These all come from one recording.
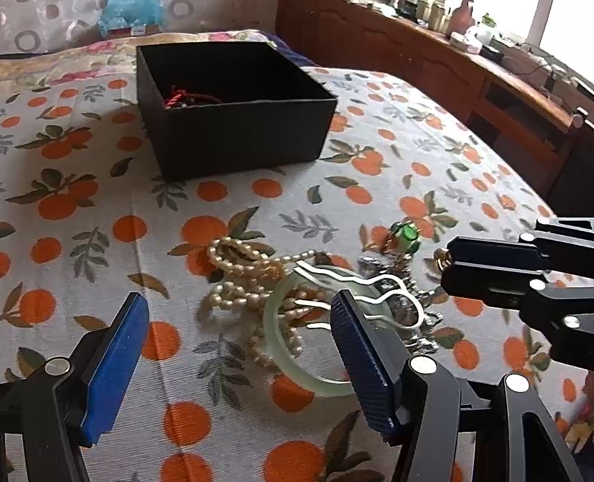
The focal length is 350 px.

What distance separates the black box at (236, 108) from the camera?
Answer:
I'd estimate 199 mm.
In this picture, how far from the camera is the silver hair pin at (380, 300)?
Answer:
The depth is 190 mm.
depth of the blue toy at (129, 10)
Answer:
Around 1442 mm.
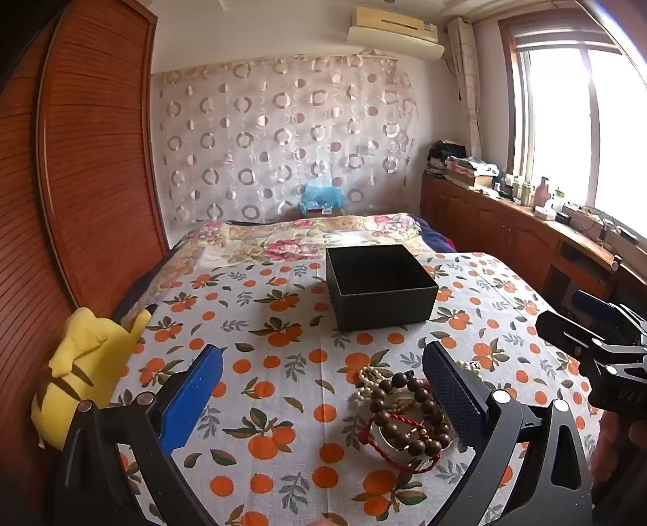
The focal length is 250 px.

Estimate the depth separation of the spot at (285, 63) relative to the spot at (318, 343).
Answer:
It's 1184 mm farther away.
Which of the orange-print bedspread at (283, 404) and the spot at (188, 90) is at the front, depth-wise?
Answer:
The orange-print bedspread at (283, 404) is closer.
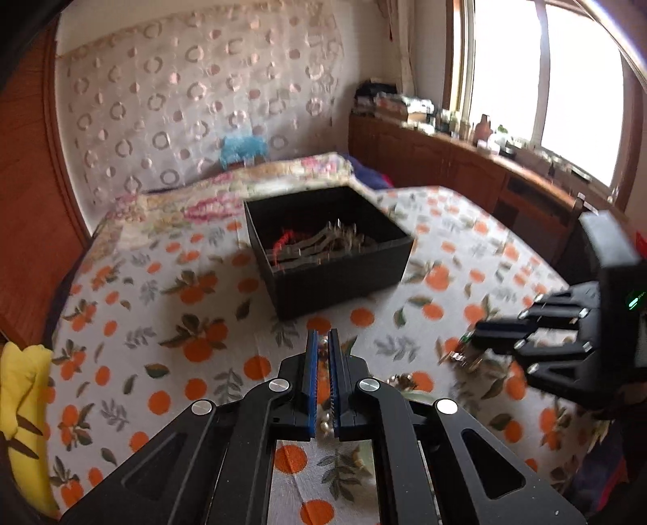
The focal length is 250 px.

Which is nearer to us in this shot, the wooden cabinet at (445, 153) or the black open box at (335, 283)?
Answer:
The closer one is the black open box.
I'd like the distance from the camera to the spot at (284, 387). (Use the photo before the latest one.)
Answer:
The camera is 235 mm from the spot at (284, 387).
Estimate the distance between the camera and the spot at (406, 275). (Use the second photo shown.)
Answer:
Somewhere near 370 mm.
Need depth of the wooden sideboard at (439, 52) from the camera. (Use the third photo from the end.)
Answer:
1211 mm from the camera.
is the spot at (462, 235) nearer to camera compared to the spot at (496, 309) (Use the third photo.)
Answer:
No.
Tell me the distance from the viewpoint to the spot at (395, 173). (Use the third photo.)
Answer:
1715 mm from the camera.
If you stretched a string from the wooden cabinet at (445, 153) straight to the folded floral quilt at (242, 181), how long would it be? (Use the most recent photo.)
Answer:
Around 1180 mm.
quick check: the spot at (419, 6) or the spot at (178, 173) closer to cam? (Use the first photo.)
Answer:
The spot at (178, 173), it seems.
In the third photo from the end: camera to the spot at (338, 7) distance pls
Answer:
The spot at (338, 7) sits about 1549 mm away.
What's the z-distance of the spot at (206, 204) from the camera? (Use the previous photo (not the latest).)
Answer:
Depth: 1965 mm.
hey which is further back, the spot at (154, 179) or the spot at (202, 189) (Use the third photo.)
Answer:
The spot at (154, 179) lies farther out.
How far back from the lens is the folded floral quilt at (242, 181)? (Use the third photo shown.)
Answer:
The camera is 1158 mm from the folded floral quilt at (242, 181).
